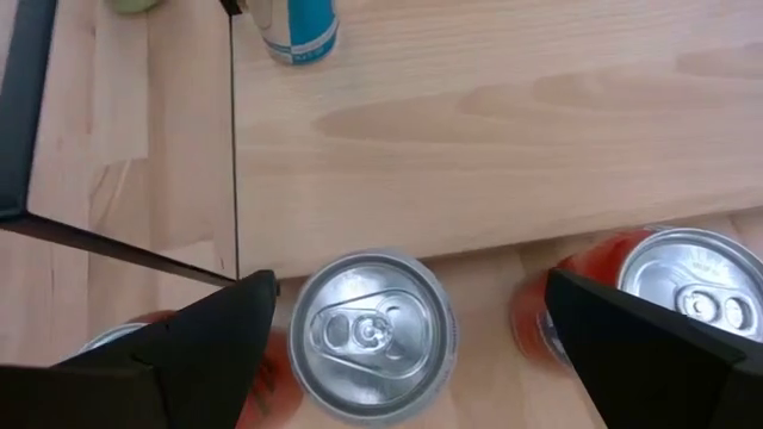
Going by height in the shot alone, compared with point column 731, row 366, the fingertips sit higher.
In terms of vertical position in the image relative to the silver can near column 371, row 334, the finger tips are further up.
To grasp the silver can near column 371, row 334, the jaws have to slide left.
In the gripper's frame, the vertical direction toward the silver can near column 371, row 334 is down.
